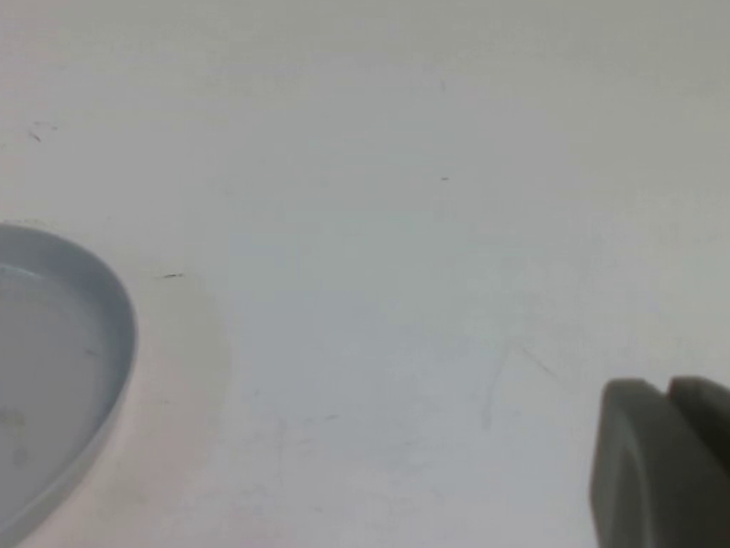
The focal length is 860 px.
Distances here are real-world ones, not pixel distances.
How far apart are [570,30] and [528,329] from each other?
294mm

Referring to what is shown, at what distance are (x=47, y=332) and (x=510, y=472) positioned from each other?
186 mm

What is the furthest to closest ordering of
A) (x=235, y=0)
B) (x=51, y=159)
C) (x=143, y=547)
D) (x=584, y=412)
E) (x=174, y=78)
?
1. (x=235, y=0)
2. (x=174, y=78)
3. (x=51, y=159)
4. (x=584, y=412)
5. (x=143, y=547)

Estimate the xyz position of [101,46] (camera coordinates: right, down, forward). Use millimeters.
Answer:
(-171, -147, 556)

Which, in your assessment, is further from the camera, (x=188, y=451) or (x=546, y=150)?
(x=546, y=150)

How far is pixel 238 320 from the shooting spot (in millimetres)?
352

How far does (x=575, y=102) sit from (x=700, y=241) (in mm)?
134

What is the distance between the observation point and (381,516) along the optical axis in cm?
27.9

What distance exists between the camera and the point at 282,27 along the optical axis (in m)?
0.58

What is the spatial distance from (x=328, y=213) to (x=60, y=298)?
0.428ft

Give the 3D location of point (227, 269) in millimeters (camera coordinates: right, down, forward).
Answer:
(-61, -2, 379)

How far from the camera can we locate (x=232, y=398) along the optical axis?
319mm

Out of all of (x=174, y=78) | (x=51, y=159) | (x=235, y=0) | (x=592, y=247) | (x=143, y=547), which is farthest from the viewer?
(x=235, y=0)

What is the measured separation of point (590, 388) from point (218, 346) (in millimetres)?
144

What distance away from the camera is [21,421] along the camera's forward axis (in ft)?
1.00

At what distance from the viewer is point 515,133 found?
46.9cm

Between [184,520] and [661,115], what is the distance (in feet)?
1.14

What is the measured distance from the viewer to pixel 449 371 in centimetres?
33.0

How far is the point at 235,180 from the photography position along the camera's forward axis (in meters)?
0.43

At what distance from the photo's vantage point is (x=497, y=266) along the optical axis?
380mm

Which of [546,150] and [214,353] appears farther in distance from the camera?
[546,150]

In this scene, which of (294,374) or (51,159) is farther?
(51,159)

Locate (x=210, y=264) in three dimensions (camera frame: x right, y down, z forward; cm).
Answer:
(-6.9, -0.4, 38.1)
